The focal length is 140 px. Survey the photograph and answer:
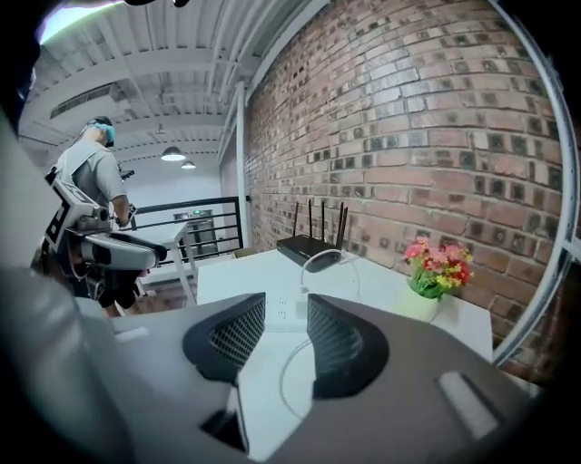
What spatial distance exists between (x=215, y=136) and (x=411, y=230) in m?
4.905

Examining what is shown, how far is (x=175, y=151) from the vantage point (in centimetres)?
191.5

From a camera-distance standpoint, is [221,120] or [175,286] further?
[221,120]

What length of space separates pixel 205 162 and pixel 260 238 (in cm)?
415.4

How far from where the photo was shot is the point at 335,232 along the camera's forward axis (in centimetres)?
64.2

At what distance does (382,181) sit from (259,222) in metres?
1.379

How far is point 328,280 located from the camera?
0.403 meters

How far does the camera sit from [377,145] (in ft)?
1.293

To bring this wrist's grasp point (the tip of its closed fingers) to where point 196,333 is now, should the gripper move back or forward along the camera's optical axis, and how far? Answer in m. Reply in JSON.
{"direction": "back", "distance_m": 0.064}

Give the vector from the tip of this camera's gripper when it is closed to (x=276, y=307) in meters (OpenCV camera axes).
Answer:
(-0.025, 0.140, 0.200)

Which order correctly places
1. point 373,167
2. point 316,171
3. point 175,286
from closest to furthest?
point 373,167 < point 316,171 < point 175,286

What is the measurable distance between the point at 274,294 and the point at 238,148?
161.5 centimetres

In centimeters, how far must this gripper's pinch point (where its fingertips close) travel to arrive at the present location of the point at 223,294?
32.7

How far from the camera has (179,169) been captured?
3.556 meters

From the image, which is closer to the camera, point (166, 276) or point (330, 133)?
point (330, 133)

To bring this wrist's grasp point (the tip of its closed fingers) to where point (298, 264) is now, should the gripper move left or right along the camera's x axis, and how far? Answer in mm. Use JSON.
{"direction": "right", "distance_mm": 39}

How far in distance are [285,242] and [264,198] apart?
84.8 centimetres

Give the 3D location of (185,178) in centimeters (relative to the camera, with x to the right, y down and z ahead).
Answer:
(-343.0, -167.2, 373.8)

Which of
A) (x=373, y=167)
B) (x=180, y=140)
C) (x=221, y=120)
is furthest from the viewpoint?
(x=180, y=140)

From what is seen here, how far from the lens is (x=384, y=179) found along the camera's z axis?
0.404 meters

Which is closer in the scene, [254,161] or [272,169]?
[272,169]

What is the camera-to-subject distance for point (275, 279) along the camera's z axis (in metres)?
0.417

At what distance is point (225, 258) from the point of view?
1655 millimetres

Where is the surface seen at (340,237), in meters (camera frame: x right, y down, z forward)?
(0.178, 0.032, 0.458)

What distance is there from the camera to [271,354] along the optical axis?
192mm

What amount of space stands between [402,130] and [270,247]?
52.80 inches

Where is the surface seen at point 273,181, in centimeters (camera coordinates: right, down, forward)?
(-13.4, -39.8, 111.9)
